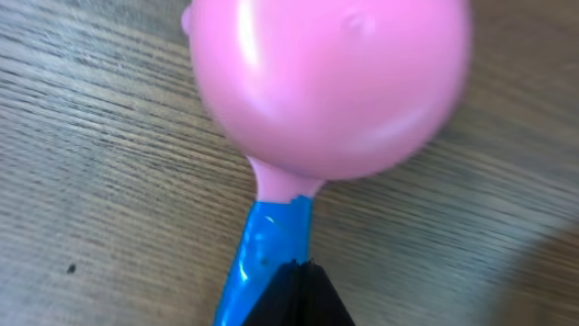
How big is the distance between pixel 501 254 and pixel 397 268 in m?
0.042

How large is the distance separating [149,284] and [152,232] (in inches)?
0.64

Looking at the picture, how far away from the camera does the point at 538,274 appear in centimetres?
13.2

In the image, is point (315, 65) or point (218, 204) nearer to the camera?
point (315, 65)

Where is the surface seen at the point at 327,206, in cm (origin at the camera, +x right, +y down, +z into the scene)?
(1.2, 1.4, 11.5)

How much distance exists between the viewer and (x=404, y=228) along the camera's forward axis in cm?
12.1

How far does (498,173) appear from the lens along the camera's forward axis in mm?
125

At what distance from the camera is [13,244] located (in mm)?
102

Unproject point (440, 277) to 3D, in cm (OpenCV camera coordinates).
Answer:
(5.4, 4.1, 12.5)

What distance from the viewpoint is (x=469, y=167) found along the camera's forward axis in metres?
0.123

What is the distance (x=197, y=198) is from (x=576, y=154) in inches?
5.48

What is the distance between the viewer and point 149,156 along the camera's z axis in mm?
105

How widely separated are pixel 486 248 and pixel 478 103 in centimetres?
5.3

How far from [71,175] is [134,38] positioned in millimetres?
42

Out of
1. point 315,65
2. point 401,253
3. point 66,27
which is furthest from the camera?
point 401,253

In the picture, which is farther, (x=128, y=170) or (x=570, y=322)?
(x=570, y=322)

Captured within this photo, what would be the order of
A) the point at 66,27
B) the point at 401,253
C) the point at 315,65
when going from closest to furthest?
the point at 315,65
the point at 66,27
the point at 401,253

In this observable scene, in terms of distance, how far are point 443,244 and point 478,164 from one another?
3.1 centimetres

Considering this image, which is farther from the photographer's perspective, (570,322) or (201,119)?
(570,322)

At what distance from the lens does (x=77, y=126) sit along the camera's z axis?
0.101 meters

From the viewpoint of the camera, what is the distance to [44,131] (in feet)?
0.328

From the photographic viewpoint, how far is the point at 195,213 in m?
0.109

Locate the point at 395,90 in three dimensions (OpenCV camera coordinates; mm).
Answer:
(22, -15, 73)
